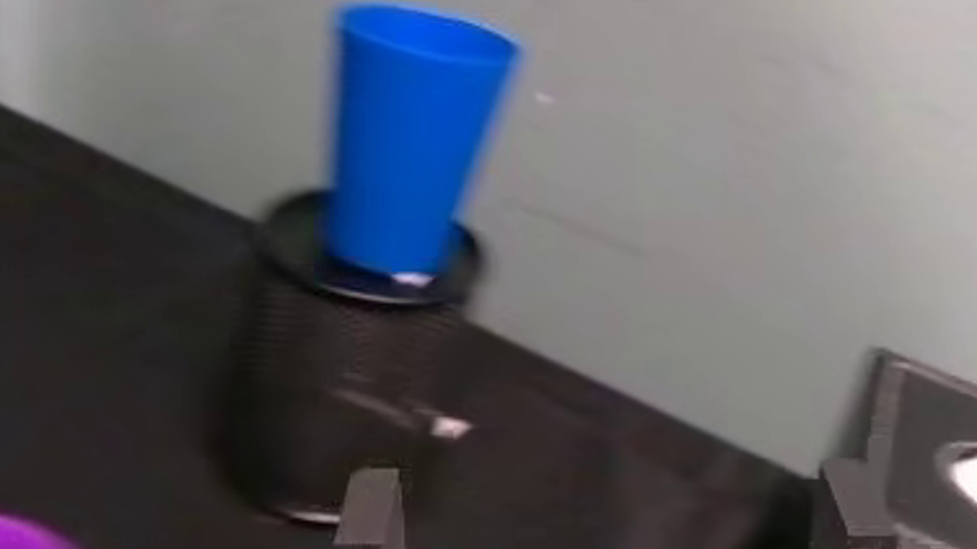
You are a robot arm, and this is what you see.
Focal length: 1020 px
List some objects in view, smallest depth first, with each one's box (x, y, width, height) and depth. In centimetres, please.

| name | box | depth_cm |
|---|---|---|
| blue cup | [327, 3, 191, 271] | 32.1 |
| black mesh pen holder | [218, 192, 267, 334] | 34.2 |

